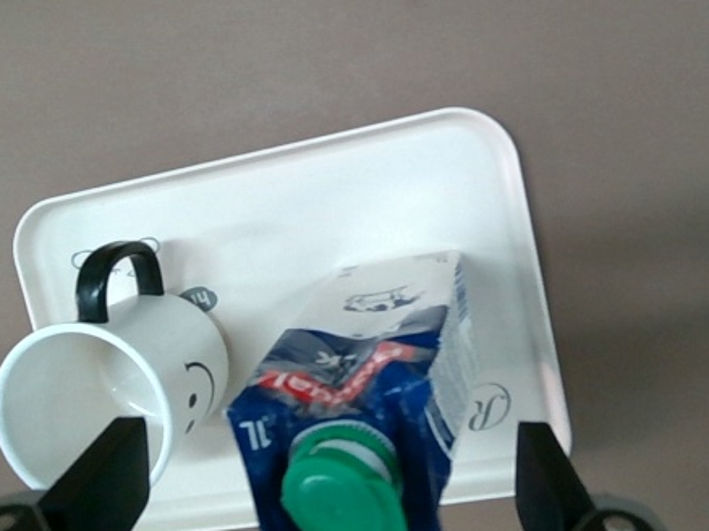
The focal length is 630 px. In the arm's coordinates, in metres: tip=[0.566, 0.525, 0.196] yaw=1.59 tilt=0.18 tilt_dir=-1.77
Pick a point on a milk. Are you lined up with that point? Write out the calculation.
Milk: pixel (368, 441)
Where the gripper would land: (340, 434)
Offset right in the image: about 0.007 m
Offset up in the image: about -0.002 m
Image right, in the arm's axes = (cos(yaw), sin(yaw)) = (cos(1.59), sin(1.59)) = (-0.019, 1.000)
Image up, in the arm's axes = (-sin(yaw), cos(yaw)) = (-1.000, -0.019)
Move = offset right * image right + offset up * image up = 0.007 * (-0.019, 1.000) + (-0.002) * (-1.000, -0.019) = (0.002, 0.007) m
Goal = tip + move = (0.566, 0.525) + (0.002, 0.007) = (0.568, 0.532) m
Distance to move = sqrt(0.002^2 + 0.007^2) = 0.007 m
Lined up (within 0.02 m)? 0.007 < 0.02, so yes
